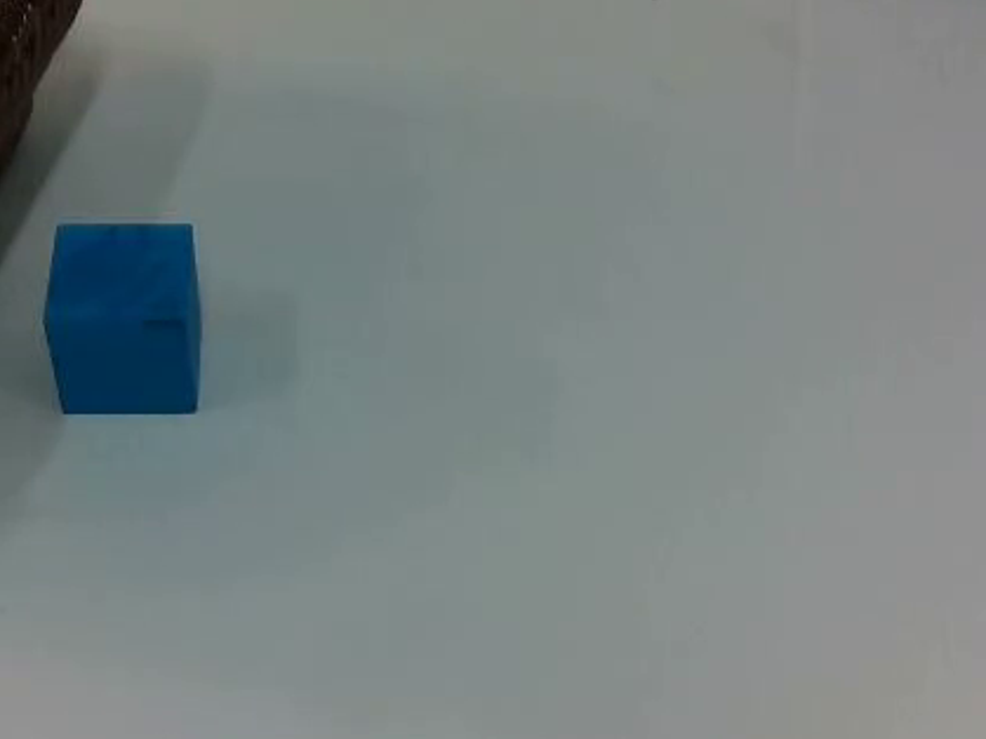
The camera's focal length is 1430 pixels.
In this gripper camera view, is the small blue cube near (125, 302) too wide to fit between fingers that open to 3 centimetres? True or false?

True

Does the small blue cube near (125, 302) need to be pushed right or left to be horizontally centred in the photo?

Right

